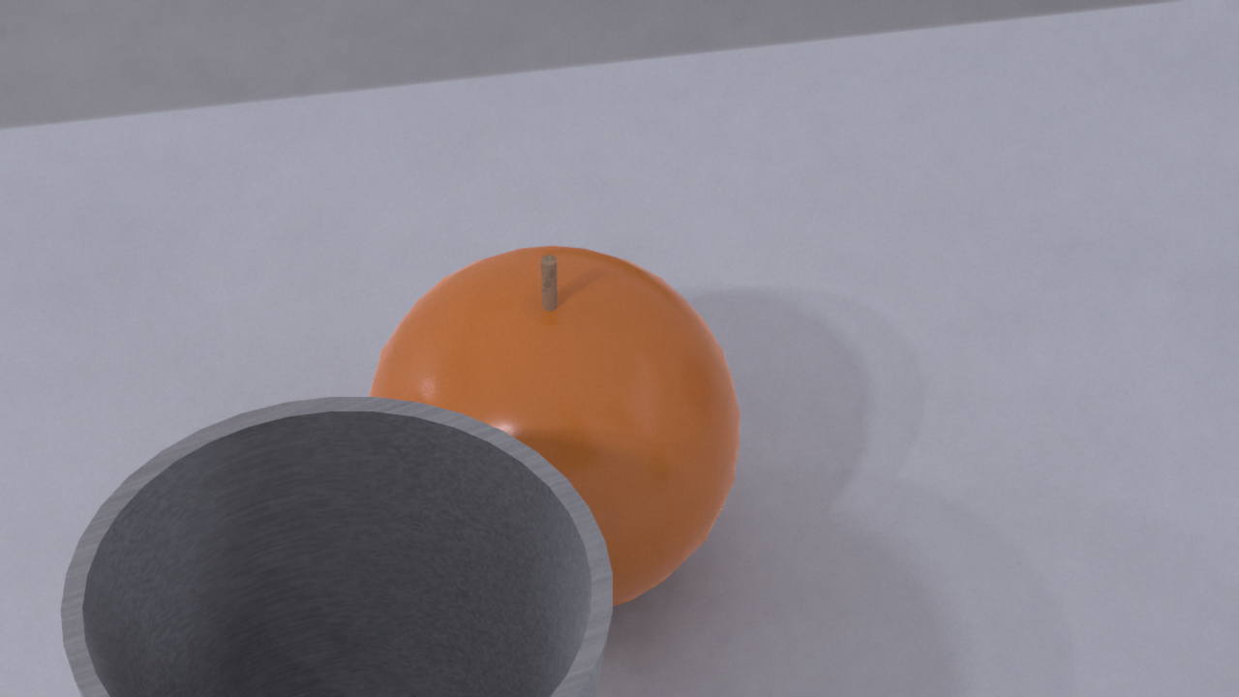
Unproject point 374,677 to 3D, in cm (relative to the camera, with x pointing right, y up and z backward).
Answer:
(-3.8, -5.1, -56.4)

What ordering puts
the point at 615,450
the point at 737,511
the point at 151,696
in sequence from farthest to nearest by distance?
the point at 737,511 > the point at 615,450 > the point at 151,696

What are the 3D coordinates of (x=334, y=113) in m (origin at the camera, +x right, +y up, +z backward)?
(-0.055, 0.046, -0.709)

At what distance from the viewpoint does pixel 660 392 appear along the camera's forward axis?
0.584 meters

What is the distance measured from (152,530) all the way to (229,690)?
3.8 cm

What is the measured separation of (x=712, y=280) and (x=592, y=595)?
0.176 meters

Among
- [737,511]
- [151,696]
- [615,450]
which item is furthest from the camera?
[737,511]

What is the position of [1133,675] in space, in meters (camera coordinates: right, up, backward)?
(0.085, -0.054, -0.608)

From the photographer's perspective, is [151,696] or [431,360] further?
[431,360]

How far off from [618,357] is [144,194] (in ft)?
0.476

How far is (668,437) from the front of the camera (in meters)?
0.584

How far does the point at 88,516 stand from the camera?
0.634m

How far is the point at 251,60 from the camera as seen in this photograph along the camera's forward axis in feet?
5.518

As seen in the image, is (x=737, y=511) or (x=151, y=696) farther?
(x=737, y=511)

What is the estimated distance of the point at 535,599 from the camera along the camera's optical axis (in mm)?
536

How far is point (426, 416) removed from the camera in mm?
532

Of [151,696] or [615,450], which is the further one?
[615,450]

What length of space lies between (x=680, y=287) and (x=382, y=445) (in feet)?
0.484

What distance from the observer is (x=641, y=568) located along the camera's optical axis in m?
0.592

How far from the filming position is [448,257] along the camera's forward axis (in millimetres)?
680

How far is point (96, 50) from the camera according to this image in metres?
1.687

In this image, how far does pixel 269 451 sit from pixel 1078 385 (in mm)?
181
